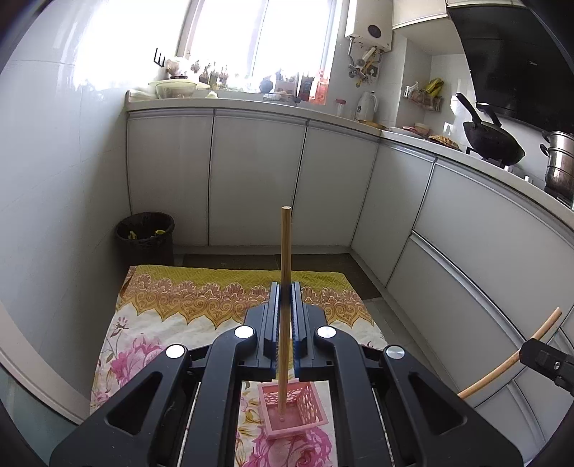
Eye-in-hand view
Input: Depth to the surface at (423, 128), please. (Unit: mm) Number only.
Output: 1170
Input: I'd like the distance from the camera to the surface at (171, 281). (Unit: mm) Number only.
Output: 487
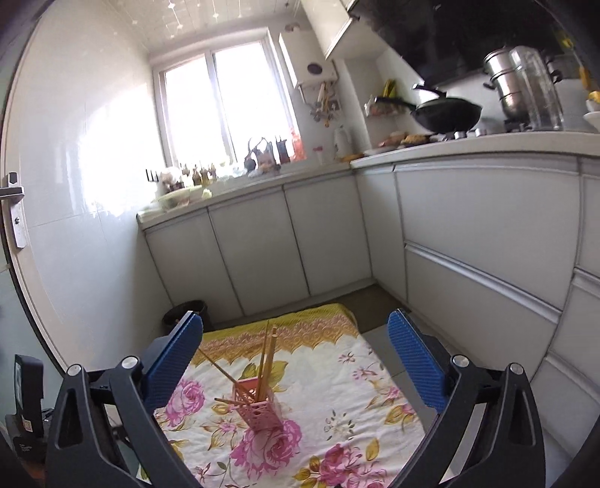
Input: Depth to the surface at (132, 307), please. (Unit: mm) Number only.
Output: 798
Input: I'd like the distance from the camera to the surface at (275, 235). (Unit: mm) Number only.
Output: 1205
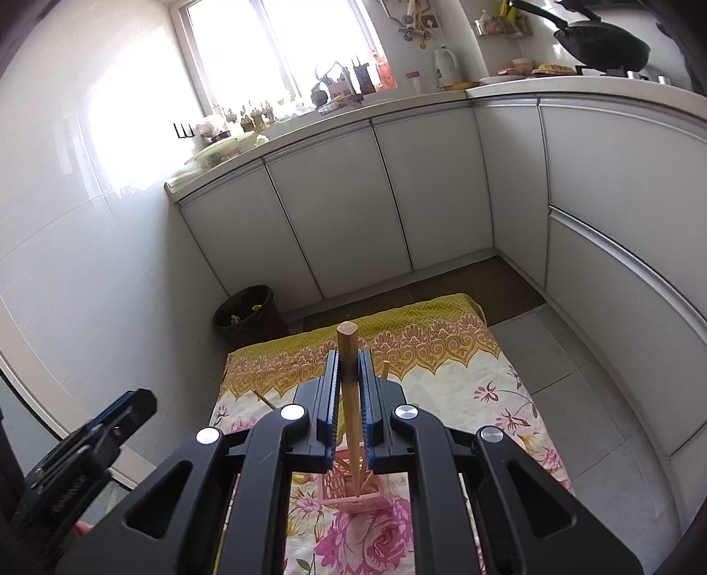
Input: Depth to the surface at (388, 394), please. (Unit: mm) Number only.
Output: 91
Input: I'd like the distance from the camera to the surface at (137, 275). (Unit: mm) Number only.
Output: 628
